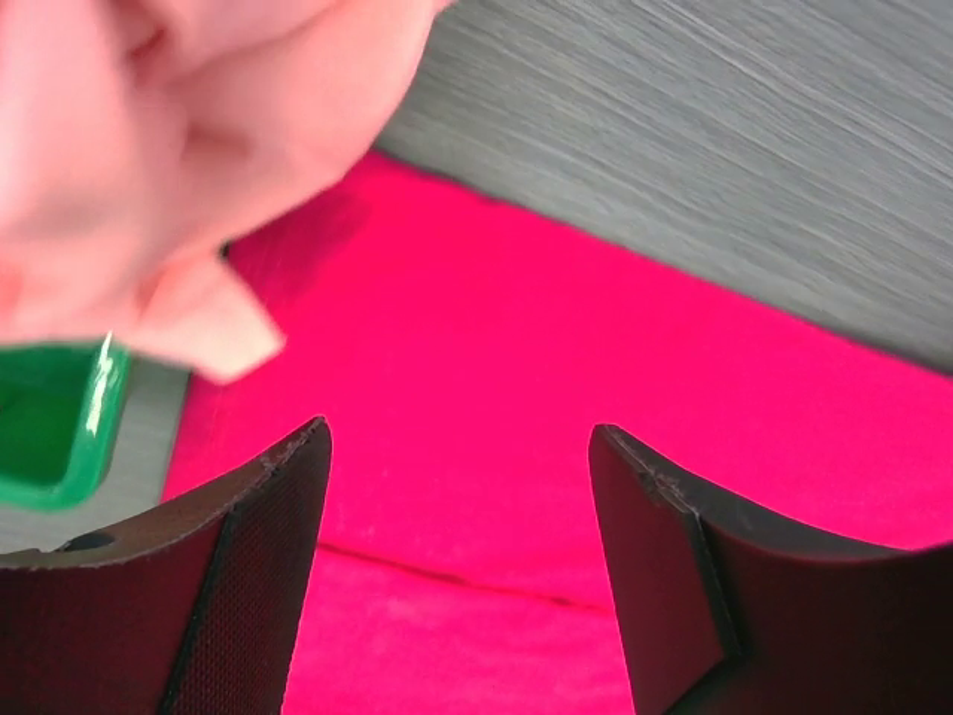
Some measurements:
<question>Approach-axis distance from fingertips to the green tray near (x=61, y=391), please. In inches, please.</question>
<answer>Approx. 2.9 inches.</answer>
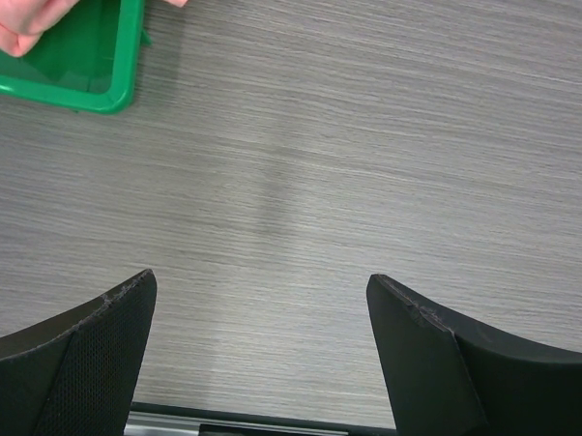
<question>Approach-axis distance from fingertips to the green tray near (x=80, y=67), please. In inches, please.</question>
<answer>Approx. 8.0 inches.</answer>
